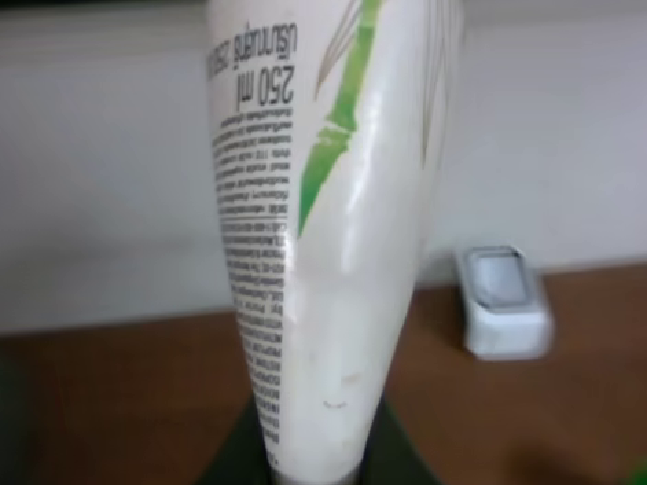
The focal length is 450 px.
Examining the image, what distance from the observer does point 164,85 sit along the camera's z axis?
0.439m

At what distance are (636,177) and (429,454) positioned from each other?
0.451 metres

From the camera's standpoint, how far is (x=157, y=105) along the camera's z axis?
0.449 metres

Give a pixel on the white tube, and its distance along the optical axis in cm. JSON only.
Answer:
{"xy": [346, 269], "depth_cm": 5.9}

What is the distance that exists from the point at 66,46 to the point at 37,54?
28 millimetres

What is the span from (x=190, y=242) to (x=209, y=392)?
0.185 metres

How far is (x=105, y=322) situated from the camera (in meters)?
0.625

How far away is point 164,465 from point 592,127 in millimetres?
624

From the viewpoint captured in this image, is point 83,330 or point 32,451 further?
point 83,330

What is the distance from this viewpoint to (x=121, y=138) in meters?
0.465

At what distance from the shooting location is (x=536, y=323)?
53.1cm

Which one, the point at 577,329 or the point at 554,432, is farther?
the point at 577,329

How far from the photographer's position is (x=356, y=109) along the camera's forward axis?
5.5 cm

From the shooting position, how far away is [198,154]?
488mm

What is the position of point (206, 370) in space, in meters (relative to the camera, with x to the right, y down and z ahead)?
(-0.149, 0.162, 0.565)

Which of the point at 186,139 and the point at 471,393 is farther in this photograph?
the point at 471,393

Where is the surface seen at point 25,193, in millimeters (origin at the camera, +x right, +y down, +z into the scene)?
(-330, -55, 488)

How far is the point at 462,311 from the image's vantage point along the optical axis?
2.053ft
